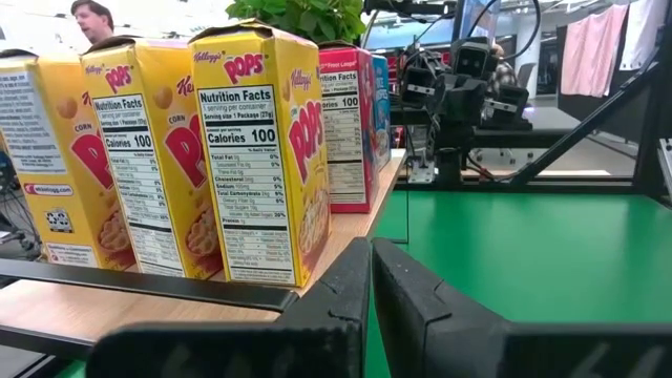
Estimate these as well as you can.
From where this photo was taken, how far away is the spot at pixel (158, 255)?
18.0 centimeters
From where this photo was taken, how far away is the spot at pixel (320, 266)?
19.5 centimeters
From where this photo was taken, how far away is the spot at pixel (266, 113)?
14.4 centimeters
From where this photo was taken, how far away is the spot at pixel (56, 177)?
17.8 centimeters
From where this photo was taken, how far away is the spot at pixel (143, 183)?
16.7 centimeters
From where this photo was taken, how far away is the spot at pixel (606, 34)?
428.8 centimeters
